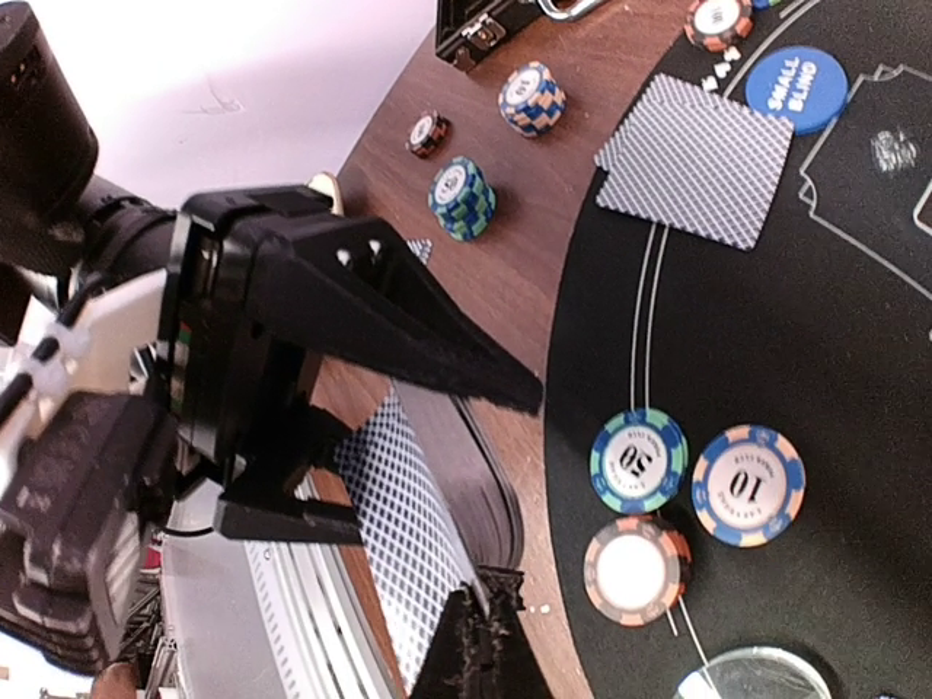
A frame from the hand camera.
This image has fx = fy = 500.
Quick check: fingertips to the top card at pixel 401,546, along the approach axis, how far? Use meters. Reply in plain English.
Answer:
The remaining forward travel before the fingers are even with the top card at pixel 401,546 is 0.028 meters.
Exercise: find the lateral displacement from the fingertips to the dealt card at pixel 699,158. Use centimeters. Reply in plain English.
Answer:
The left/right gap between the gripper fingers and the dealt card at pixel 699,158 measures 9.9 centimeters to the right.
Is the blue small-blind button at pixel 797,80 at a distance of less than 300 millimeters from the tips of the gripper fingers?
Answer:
Yes
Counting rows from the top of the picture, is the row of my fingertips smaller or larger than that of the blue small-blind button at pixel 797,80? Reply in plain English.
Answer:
The row number is larger for the fingertips.
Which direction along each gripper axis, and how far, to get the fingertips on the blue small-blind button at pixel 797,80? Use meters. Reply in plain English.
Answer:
In the end effector's own frame, reaching the blue small-blind button at pixel 797,80 takes a move of 0.138 meters to the right, 0.128 meters up and 0.131 meters forward.
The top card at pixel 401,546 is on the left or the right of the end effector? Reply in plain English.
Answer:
With respect to the fingers, the top card at pixel 401,546 is located on the left.
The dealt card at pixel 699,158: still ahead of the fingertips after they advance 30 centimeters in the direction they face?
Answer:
No
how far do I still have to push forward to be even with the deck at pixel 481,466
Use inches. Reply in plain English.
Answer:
The remaining forward travel before the fingers are even with the deck at pixel 481,466 is 1.2 inches.
